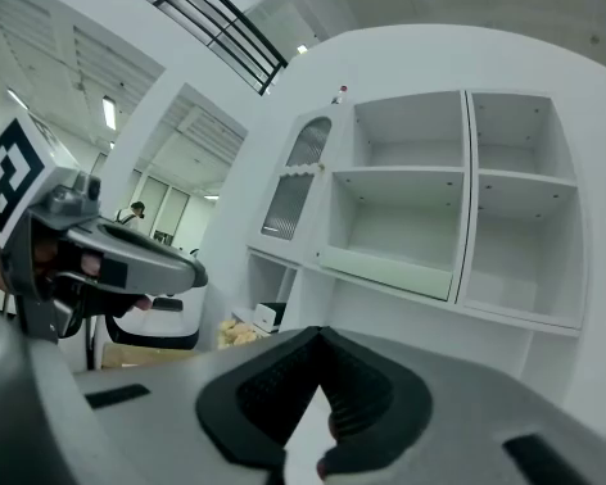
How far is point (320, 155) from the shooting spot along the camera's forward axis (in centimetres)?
63.6

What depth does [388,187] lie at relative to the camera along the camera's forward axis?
56.8 centimetres

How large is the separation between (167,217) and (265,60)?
227.16 inches

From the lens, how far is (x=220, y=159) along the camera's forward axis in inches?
118.85

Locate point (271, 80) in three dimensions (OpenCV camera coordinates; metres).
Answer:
(-0.436, -2.051, 2.003)

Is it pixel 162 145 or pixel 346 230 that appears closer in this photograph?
pixel 346 230

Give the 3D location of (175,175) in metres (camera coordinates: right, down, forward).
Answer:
(-3.424, -1.747, 4.534)

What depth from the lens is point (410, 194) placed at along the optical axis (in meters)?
0.551

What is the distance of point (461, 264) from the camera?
0.322 m

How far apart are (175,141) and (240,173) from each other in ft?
7.340

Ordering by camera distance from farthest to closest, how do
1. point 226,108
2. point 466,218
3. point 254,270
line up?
point 226,108 → point 254,270 → point 466,218

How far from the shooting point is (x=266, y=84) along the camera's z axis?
1.989 metres

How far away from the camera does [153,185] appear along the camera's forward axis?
17.739 ft

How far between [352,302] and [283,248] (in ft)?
1.070

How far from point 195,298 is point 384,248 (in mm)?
987

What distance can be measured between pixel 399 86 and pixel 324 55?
1268 millimetres

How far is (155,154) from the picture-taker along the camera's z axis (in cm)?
339.0

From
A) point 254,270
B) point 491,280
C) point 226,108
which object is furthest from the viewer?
point 226,108

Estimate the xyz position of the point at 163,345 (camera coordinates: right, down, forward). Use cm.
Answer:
(-73.5, 54.4, 84.8)

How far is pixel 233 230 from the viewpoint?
1.348 m

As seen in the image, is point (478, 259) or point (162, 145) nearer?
point (478, 259)

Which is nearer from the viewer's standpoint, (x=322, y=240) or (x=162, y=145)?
(x=322, y=240)

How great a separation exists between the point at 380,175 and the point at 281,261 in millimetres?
405
